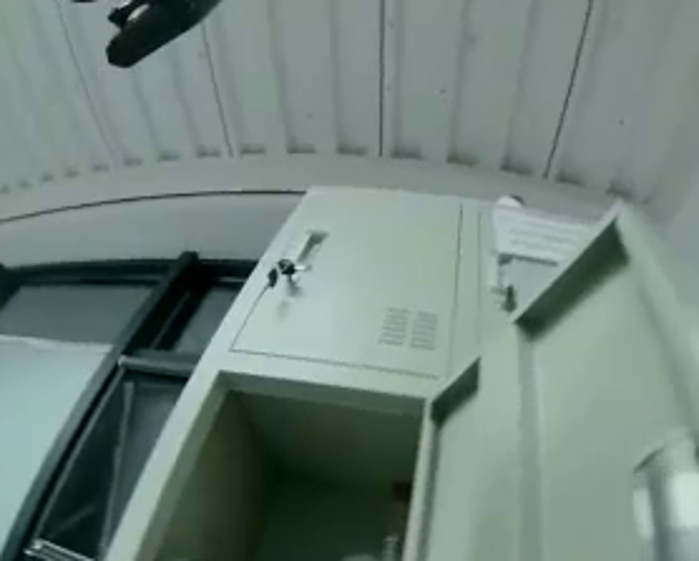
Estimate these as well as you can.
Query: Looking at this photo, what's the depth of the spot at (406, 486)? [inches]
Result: 22.0 inches
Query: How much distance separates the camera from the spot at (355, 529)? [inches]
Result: 22.7 inches
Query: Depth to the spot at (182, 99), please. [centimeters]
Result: 180.6 centimeters
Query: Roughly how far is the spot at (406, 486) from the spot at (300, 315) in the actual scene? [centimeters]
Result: 34.3 centimeters
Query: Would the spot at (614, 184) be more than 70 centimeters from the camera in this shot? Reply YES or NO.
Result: YES
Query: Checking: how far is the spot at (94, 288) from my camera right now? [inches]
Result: 82.0 inches
